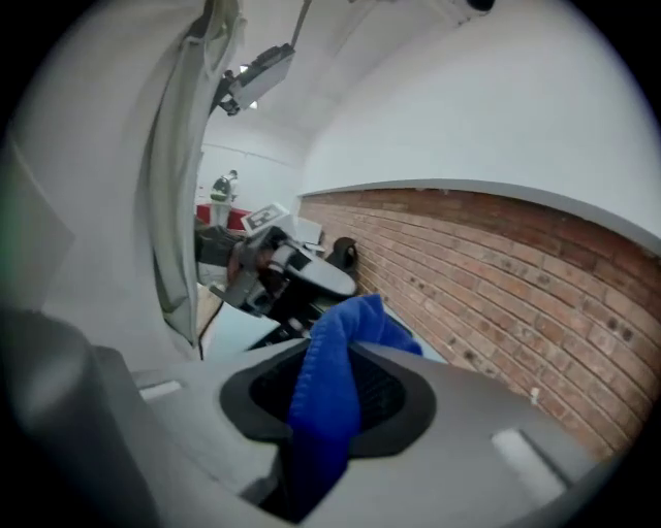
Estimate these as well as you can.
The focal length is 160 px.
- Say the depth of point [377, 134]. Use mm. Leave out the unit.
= 916
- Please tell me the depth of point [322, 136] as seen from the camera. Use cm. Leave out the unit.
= 231.3
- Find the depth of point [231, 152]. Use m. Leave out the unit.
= 2.888
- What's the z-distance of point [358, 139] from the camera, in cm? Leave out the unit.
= 115.4
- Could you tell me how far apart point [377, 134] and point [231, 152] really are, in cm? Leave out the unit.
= 376.0
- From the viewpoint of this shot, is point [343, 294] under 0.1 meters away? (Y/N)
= N
